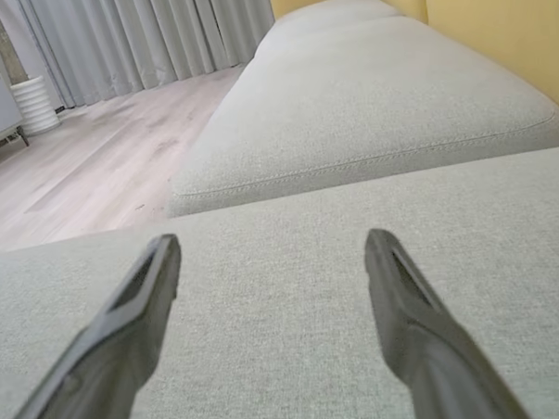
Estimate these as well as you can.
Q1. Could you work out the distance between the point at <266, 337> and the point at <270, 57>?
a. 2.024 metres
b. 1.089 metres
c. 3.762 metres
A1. b

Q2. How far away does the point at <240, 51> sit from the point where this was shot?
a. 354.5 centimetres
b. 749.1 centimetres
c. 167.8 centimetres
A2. a

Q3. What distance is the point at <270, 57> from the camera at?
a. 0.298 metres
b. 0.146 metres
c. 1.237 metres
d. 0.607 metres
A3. c

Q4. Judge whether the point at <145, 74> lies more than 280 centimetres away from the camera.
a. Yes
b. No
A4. a

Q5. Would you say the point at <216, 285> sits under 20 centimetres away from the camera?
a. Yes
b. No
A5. b

